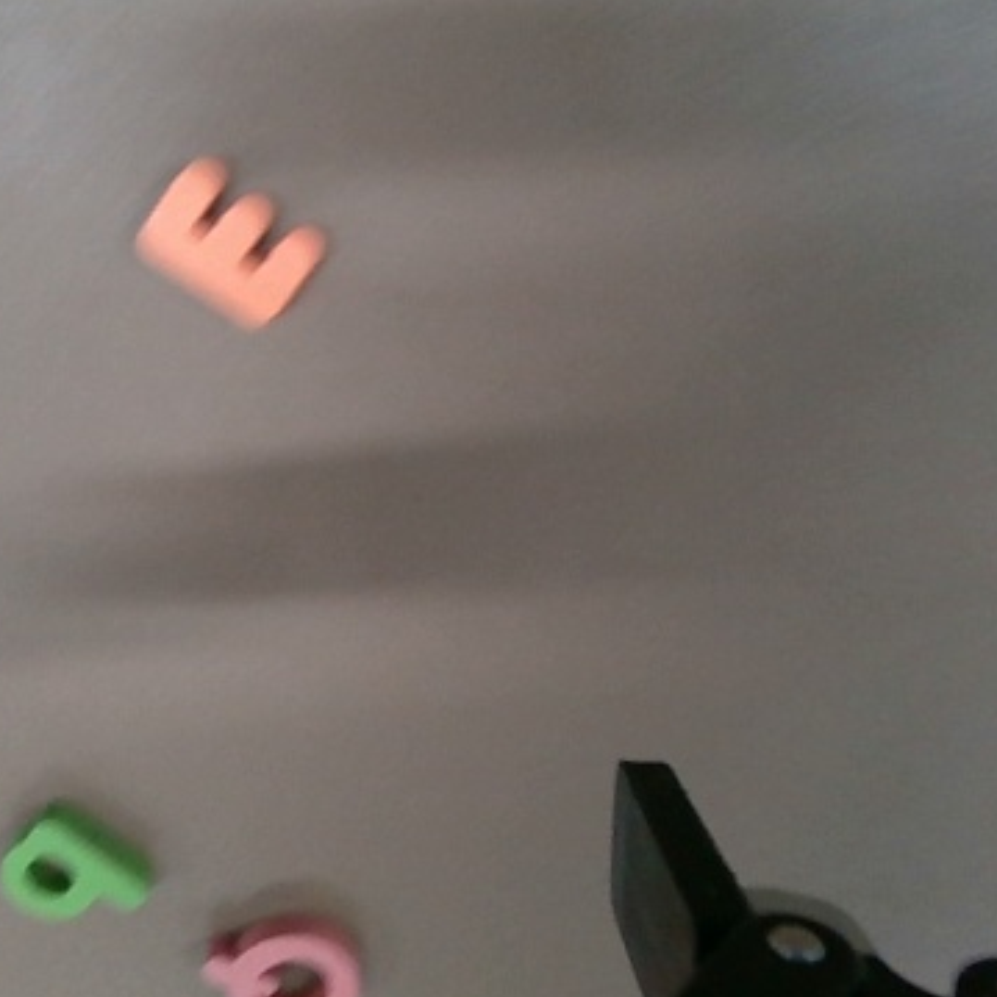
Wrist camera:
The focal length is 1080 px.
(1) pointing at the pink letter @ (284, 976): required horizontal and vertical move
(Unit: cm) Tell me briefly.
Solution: That's 1.1cm to the left and 9.1cm down.
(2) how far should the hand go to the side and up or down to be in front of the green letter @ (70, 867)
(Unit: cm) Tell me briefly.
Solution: 6.2cm to the left and 5.9cm down, roughly.
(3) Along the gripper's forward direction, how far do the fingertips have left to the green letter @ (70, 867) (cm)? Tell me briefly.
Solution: 9.2cm from the fingertips.
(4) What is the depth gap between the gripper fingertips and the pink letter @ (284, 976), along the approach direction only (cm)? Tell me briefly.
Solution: Close to 9.9cm.
